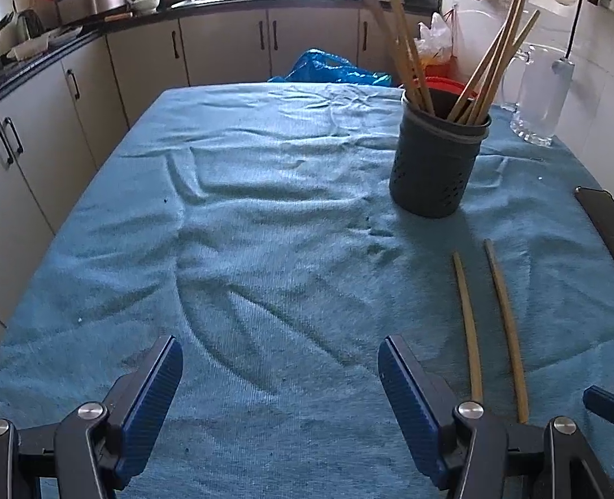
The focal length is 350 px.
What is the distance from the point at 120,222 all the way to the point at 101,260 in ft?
0.164

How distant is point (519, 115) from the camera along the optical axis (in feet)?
1.511

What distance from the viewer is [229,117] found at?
0.453 meters

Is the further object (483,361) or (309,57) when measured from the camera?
(309,57)

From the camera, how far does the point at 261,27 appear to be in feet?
3.942

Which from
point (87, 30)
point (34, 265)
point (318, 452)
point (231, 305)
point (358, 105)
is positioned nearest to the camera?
point (318, 452)

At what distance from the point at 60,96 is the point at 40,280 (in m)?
1.087

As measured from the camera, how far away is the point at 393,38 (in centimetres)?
24.0

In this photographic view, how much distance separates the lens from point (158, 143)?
0.404m

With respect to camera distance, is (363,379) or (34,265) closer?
(363,379)

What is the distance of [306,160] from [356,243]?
13.4cm

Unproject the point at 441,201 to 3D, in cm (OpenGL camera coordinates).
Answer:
(12.4, 4.4, -30.2)

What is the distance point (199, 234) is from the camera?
291 mm

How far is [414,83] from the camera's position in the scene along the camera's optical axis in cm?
26.4

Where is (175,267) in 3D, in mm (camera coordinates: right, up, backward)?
(-105, -14, -265)

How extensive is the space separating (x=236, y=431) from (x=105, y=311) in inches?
5.40

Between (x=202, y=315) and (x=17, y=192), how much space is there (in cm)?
98.0

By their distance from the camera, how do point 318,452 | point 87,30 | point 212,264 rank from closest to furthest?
point 318,452 < point 212,264 < point 87,30

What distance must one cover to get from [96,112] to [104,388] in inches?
55.73

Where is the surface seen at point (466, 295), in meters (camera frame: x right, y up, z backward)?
(0.126, -0.036, -0.253)

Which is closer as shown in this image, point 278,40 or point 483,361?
point 483,361

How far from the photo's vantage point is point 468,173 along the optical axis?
29.0 cm

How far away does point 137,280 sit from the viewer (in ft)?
0.835
